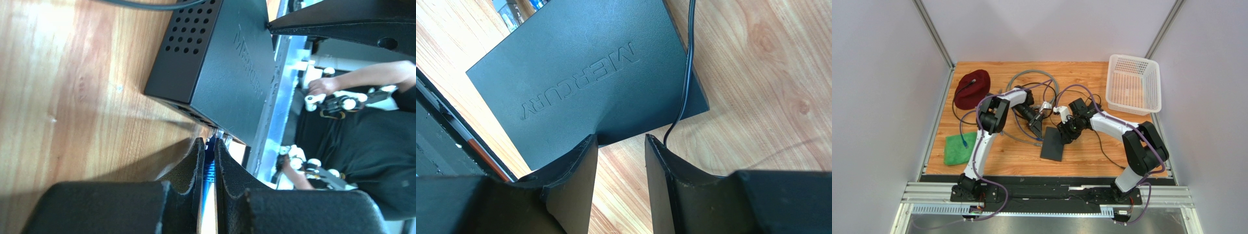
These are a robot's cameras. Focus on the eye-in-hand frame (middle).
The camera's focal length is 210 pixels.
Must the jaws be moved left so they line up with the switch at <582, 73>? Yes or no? Yes
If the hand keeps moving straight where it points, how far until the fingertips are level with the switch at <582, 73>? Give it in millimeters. 26 mm
